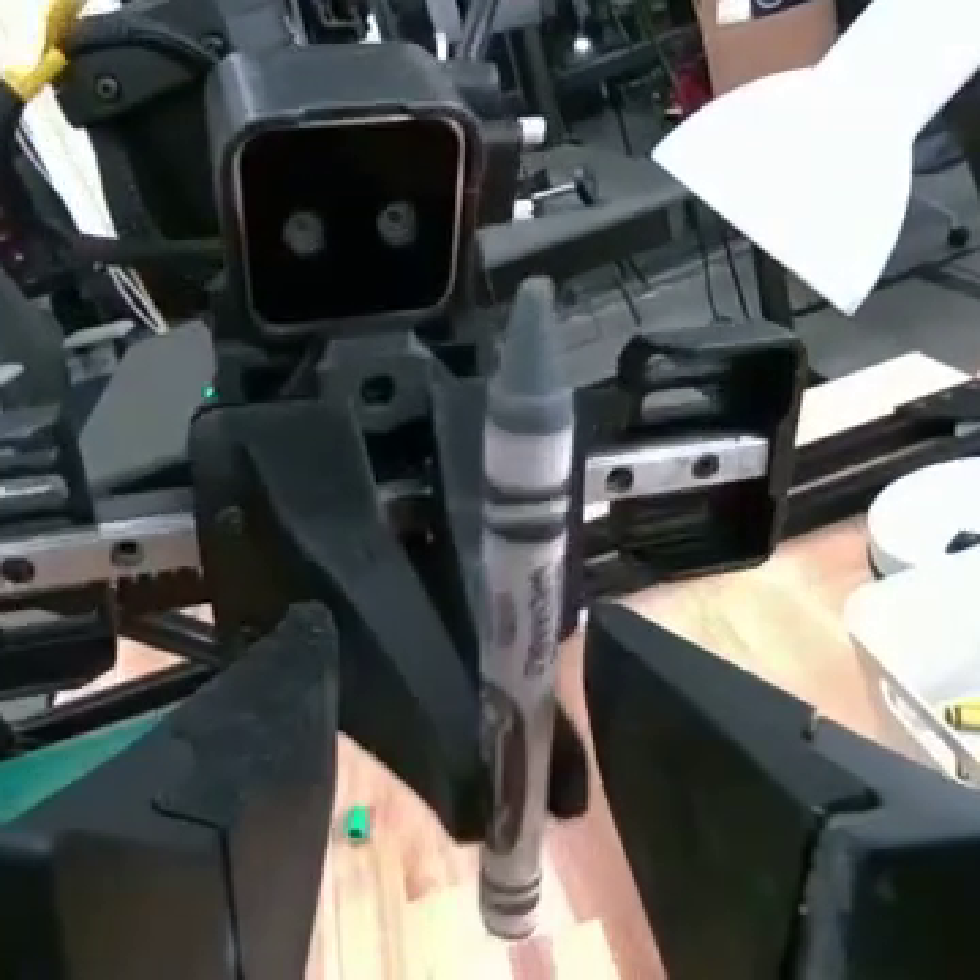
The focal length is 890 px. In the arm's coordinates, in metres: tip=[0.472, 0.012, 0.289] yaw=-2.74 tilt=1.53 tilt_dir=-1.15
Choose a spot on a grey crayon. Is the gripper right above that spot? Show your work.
Grey crayon: pixel (529, 398)
Where the gripper would land: (478, 638)
Offset right in the picture: about 0.013 m
Offset up in the picture: about -0.010 m (measured in the arm's xy plane; from this camera angle, the point appears above the landing spot)
Picture right, in the arm's axes = (cos(yaw), sin(yaw)) = (cos(-2.74), sin(-2.74)) = (-0.920, -0.391)
Picture up, in the arm's axes = (-sin(yaw), cos(yaw)) = (0.391, -0.920)
Move = offset right * picture right + offset up * picture up = 0.013 * (-0.920, -0.391) + (-0.010) * (0.391, -0.920) = (-0.016, 0.004) m
Goal = tip + move = (0.472, 0.012) + (-0.016, 0.004) = (0.456, 0.016) m
Length of the move = sqrt((-0.016)^2 + 0.004^2) = 0.016 m
Lined up (within 0.02 m)? 0.016 < 0.02, so yes
